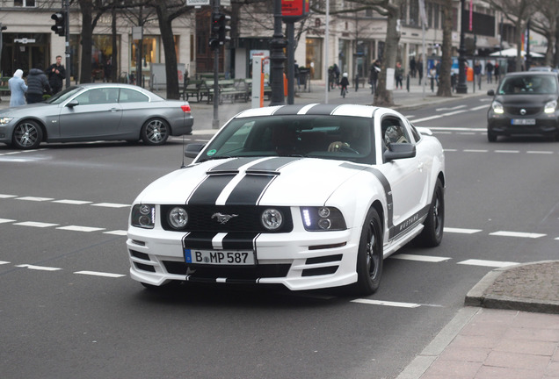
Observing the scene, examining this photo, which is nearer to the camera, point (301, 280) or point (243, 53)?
point (301, 280)

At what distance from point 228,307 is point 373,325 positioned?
114cm

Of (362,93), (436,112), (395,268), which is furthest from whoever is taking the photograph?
(362,93)

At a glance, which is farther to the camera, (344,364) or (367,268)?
(367,268)

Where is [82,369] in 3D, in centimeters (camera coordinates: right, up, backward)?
(-112, -102, -566)

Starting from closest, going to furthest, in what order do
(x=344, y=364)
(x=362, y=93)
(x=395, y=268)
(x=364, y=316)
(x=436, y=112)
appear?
(x=344, y=364), (x=364, y=316), (x=395, y=268), (x=436, y=112), (x=362, y=93)

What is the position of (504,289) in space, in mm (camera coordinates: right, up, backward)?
(1641, -729, -7297)

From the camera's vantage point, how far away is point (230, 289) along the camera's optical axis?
25.9 feet

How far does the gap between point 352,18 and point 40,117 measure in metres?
59.9

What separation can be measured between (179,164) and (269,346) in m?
13.2

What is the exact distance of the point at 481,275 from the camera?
8570mm

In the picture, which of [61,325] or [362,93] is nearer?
[61,325]

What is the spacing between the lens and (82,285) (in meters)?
8.12

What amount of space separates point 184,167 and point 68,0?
26241mm

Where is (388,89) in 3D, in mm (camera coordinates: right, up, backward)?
(4640, 4267, -42344)

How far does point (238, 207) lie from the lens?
23.0 ft

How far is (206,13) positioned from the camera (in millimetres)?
68938

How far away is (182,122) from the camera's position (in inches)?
943

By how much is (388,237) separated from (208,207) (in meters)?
1.81

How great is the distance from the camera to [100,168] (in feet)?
60.3

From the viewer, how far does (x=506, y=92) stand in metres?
25.7

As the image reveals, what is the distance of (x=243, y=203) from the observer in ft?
22.9

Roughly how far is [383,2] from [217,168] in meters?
35.9
